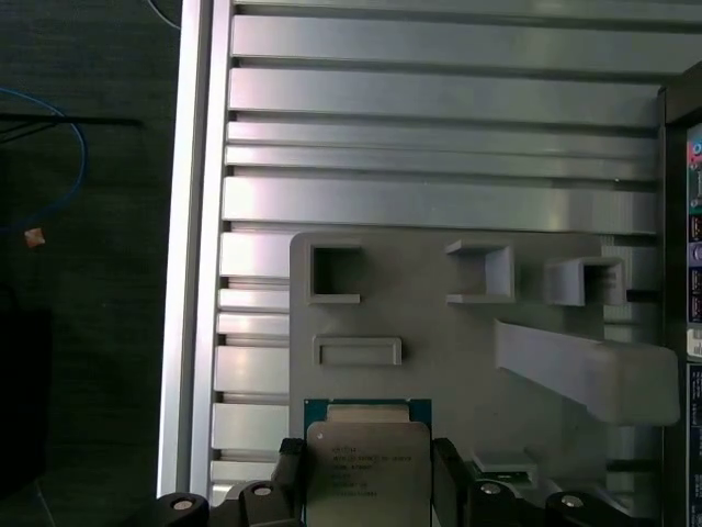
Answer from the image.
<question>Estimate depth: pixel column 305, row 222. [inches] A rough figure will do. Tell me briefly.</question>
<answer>Looking through the camera, pixel column 305, row 222 is about 12in away.</answer>
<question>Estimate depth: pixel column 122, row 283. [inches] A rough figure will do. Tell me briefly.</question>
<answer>Looking through the camera, pixel column 122, row 283 is about 46in away.</answer>
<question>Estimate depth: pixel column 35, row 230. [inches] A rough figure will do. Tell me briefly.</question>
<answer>Looking through the camera, pixel column 35, row 230 is about 46in away.</answer>
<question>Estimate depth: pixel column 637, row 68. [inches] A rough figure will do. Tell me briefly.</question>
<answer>Looking through the camera, pixel column 637, row 68 is about 12in away.</answer>
